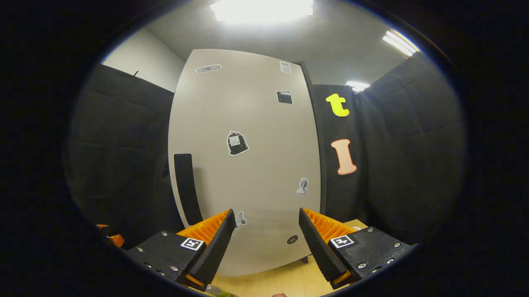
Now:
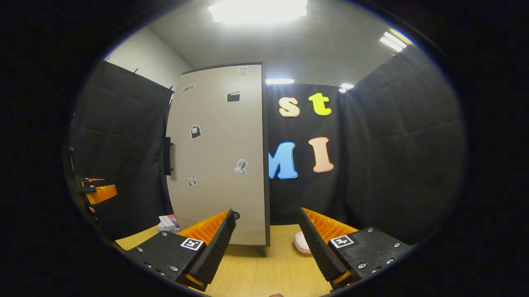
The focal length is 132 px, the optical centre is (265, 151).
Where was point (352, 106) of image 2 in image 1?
[369, 107]
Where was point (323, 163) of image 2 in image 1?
[346, 165]
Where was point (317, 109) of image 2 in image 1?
[336, 110]
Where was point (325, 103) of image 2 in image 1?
[343, 104]
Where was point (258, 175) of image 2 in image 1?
[317, 192]
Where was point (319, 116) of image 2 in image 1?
[338, 117]
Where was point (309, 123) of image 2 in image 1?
[329, 125]
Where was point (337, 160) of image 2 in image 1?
[359, 161]
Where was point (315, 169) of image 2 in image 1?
[339, 171]
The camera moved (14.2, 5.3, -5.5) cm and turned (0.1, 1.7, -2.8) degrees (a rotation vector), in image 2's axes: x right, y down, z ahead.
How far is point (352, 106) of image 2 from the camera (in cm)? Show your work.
In image 1: (369, 107)
Lens distortion: too large to triangulate
Estimated depth ~ 91.6 cm
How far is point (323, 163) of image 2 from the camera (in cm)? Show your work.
In image 1: (346, 165)
Lens distortion: too large to triangulate
Estimated depth ~ 94.1 cm
